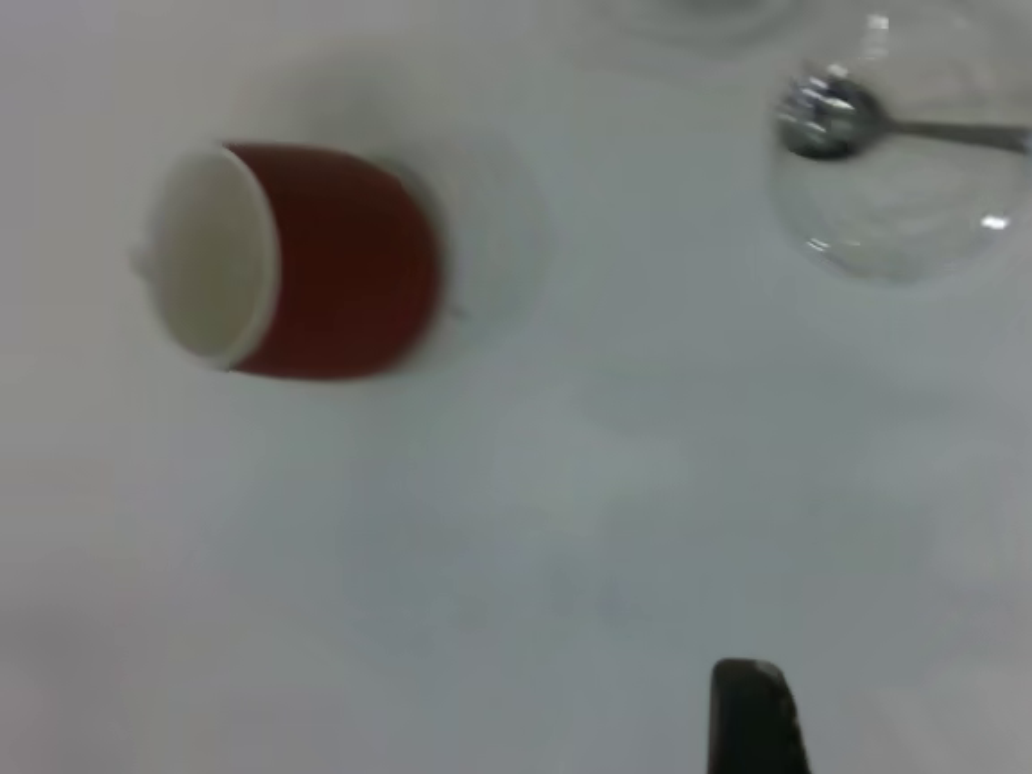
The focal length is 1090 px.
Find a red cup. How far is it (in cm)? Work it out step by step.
Location: (305, 262)
Endpoints: (141, 248), (442, 275)
Size in pixels = √((442 − 141)² + (275 − 248)²) = 302 px
Real size ≈ 11.7 cm
Distance from the camera = focal length × real size ÷ size in pixels = 1090 × 11.7 ÷ 302 = 42.2 cm
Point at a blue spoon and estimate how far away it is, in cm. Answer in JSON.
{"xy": [841, 117], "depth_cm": 36.0}
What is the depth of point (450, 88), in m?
0.449
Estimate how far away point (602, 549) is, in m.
0.425
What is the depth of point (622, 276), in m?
0.412
